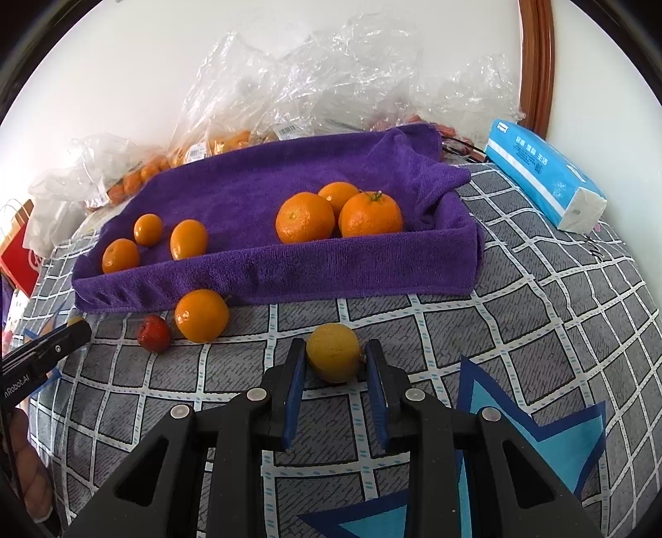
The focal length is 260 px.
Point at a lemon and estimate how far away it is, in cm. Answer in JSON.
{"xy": [333, 358], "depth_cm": 10.5}
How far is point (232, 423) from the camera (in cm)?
6.2
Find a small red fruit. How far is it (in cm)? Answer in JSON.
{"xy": [154, 333], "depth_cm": 12.5}
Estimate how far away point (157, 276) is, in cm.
13.5
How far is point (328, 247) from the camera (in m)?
0.133
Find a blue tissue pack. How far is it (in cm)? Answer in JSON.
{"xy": [542, 174], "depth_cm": 17.7}
